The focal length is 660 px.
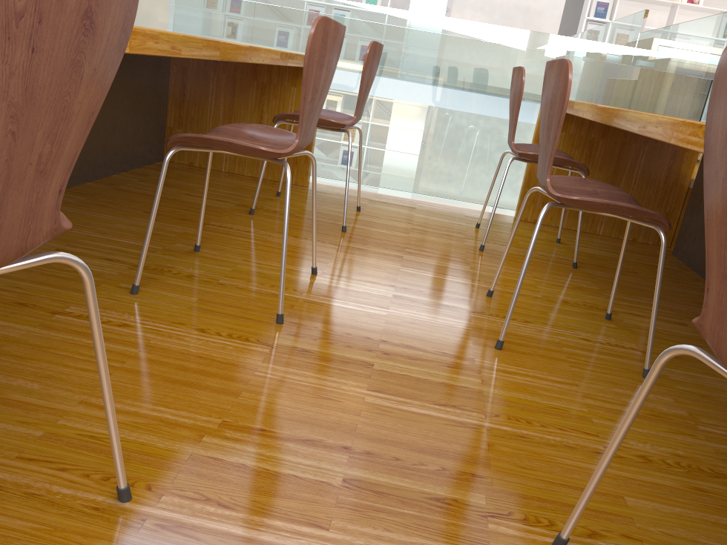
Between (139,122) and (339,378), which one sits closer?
(339,378)

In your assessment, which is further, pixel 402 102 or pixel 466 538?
pixel 402 102

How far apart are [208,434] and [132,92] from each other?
6.97 feet

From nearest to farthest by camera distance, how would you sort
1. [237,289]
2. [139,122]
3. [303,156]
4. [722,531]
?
[722,531]
[237,289]
[139,122]
[303,156]

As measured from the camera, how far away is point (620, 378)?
156 cm

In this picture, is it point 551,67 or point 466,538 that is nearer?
point 466,538

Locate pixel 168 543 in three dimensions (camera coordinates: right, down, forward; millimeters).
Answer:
(-245, 342, 831)

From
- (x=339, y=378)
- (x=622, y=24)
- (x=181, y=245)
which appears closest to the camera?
(x=339, y=378)

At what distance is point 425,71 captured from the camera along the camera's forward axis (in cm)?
313

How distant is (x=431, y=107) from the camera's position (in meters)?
3.18

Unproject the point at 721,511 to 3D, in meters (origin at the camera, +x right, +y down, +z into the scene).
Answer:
(0.60, 0.40, 1.10)

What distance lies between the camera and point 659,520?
3.42 ft

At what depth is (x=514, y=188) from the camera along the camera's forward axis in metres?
3.27

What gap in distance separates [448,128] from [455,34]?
15.7ft

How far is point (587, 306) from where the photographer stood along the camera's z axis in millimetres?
2072

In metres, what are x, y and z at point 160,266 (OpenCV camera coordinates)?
(-0.55, -0.02, 1.79)

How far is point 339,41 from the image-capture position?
1.58 metres

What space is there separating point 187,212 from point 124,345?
1.13 m

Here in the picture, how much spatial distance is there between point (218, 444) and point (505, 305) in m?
1.12

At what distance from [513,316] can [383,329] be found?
449mm

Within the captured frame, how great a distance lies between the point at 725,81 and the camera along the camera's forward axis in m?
0.68

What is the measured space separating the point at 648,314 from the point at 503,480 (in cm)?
124

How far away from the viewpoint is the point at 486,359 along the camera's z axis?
1542 millimetres
